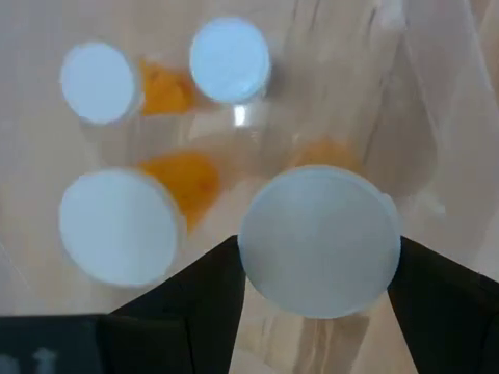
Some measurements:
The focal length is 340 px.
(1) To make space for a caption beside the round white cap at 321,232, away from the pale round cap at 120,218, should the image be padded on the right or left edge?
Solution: right
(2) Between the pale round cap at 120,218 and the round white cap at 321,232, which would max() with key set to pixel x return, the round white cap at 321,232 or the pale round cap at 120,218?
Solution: the round white cap
